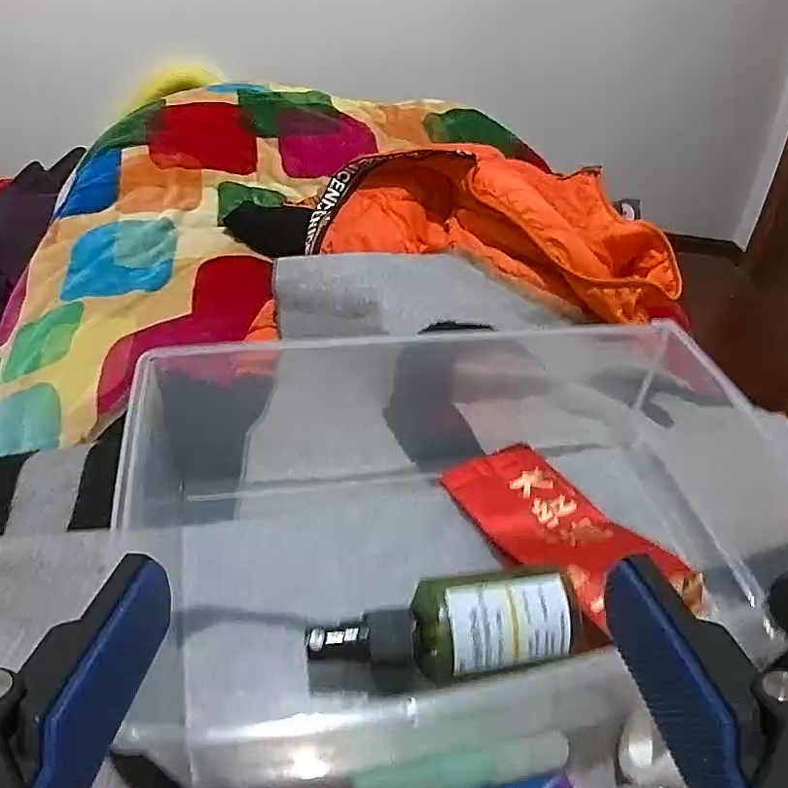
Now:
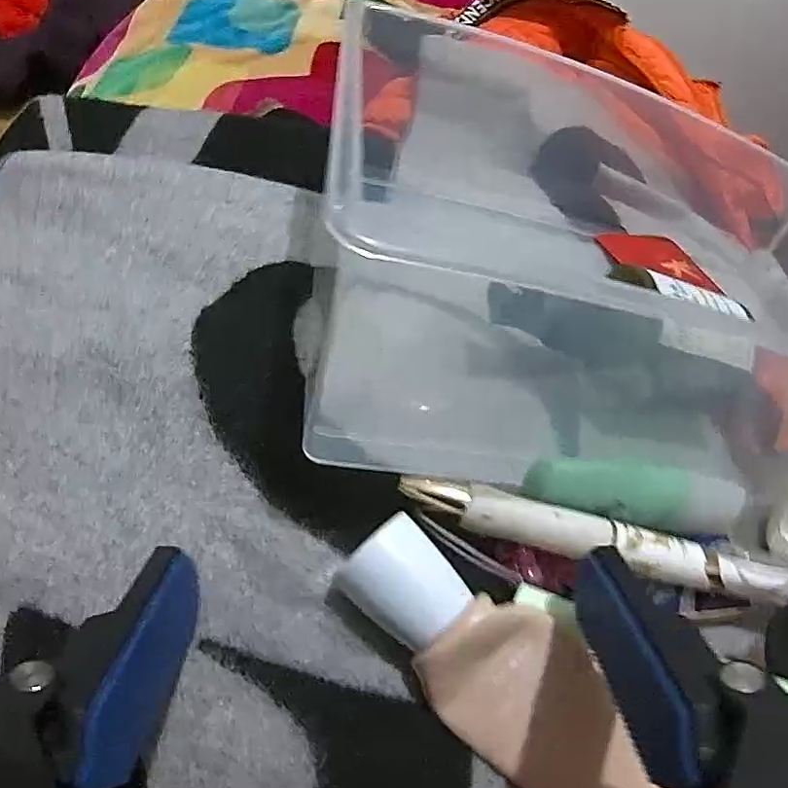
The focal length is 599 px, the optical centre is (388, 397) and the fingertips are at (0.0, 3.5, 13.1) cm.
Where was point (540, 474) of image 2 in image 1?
[354, 786]
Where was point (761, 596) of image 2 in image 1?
out of view
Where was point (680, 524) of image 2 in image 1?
[502, 781]
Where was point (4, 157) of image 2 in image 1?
out of view
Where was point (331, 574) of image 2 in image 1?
out of view
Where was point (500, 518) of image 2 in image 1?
out of view
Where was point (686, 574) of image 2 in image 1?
out of view
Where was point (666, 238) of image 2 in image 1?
[524, 443]
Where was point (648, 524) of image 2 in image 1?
out of view
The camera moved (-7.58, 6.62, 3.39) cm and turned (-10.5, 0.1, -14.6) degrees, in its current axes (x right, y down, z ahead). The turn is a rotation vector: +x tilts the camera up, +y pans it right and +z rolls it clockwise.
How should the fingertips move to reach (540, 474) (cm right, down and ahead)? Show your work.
Same point in image 1: (354, 786)
Lens distortion: too large to triangulate
Depth ≈ 14.5 cm
Right of the camera = (x - centre x) × depth / focal length = (540 - 388) × 14.5 / 599 = 3.7 cm
Down from the camera = (y - centre y) × depth / focal length = (474 - 397) × 14.5 / 599 = 1.9 cm
Offset = (right, down, depth) - fingertips = (3.7, 1.9, 14.5) - (0.0, 3.5, 13.1) = (3.7, -1.6, 1.4) cm
Would the fingertips close on that exact spot? no
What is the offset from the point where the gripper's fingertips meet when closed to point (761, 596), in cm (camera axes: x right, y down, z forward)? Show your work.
Same point in image 1: out of view, so can't triangulate
Depth ≈ 14.2 cm
Right of the camera ≈ 10.8 cm
Down from the camera ≈ 5.8 cm
Offset = (right, down, depth) - fingertips = (10.8, 5.8, 14.2) - (0.0, 3.5, 13.1) = (10.8, 2.3, 1.1) cm
Would the fingertips close on that exact spot? no
